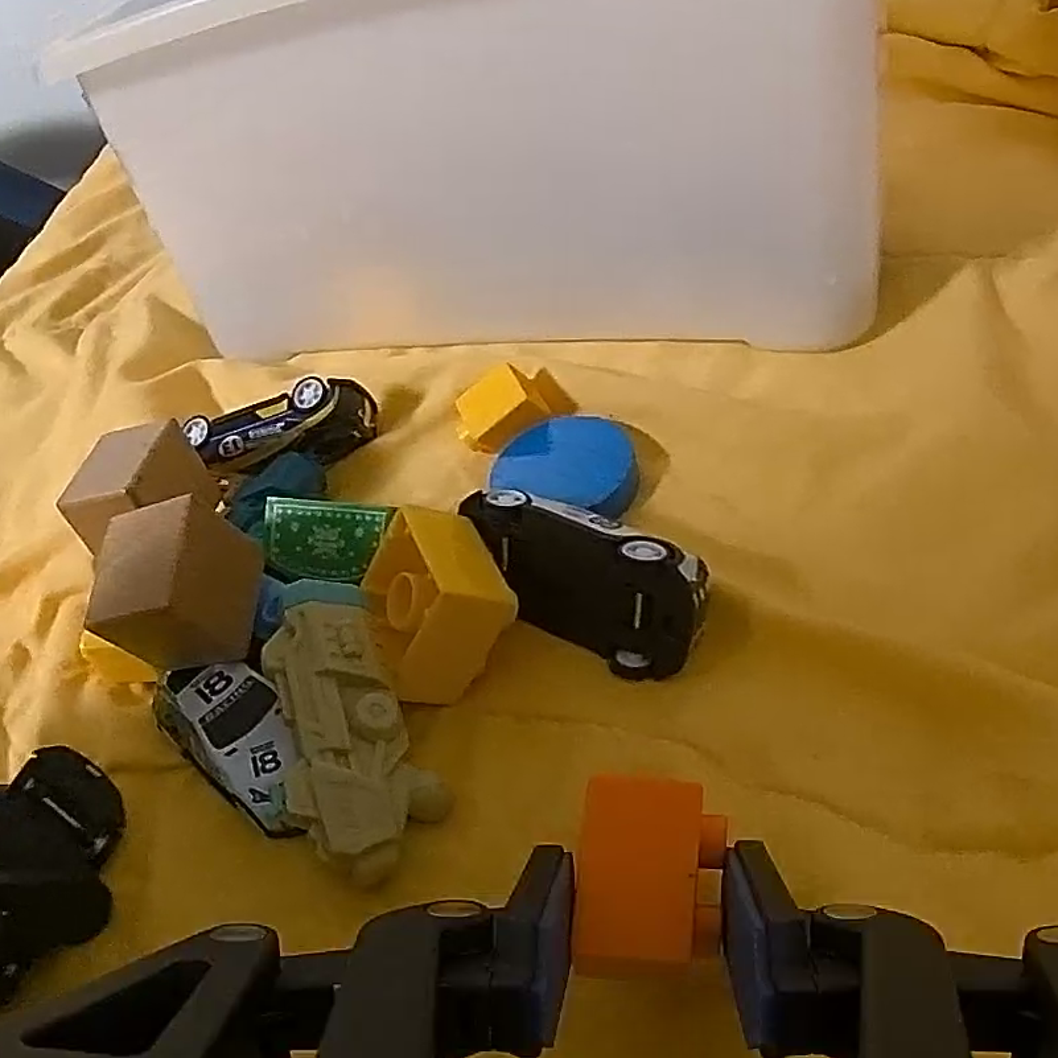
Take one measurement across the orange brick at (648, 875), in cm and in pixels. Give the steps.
Real size ≈ 2.9 cm
Edges: (639, 975), (658, 776)
Size in the image = sqrt((658 - 639)^2 + (975 - 776)^2) = 200 px
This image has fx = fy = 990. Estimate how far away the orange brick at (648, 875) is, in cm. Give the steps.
Depth = focal length * real size / size in the image = 990 * 2.9 / 200 = 14.4 cm
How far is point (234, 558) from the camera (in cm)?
21.0
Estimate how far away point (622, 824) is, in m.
0.142
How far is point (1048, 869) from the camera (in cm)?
16.8
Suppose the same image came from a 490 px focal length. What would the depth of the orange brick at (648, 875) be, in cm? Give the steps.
Depth = focal length * real size / size in the image = 490 * 2.9 / 200 = 7.1 cm
